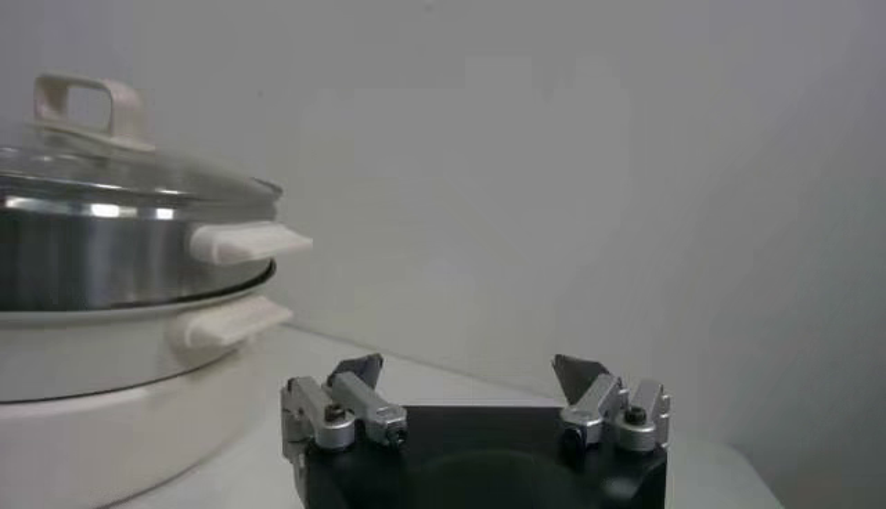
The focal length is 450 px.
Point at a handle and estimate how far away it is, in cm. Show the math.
Position in the image: (219, 325)
Edges: (168, 339), (287, 309)
Size in the image = √((287 − 168)² + (339 − 309)²) = 123 px
Physical size ≈ 8.9 cm
Distance from the camera = focal length × physical size ÷ size in the image = 450 × 8.9 ÷ 123 = 32.6 cm
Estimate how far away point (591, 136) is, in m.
0.548
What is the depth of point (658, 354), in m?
0.566
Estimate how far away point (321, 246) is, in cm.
65.3
